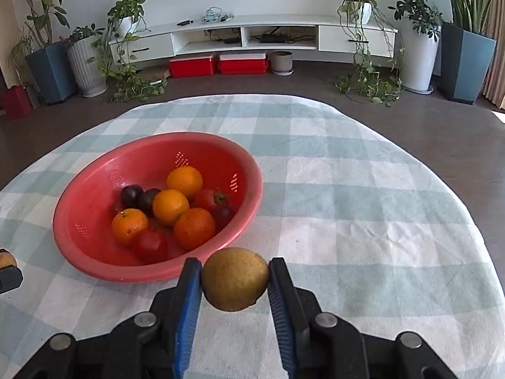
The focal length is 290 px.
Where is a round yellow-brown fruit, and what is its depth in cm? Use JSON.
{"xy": [236, 279], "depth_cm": 11.0}
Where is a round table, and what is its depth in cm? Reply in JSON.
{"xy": [373, 196], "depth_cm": 29.3}
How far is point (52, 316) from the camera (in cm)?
21.3
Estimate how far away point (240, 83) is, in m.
1.87
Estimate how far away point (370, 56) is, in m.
1.56
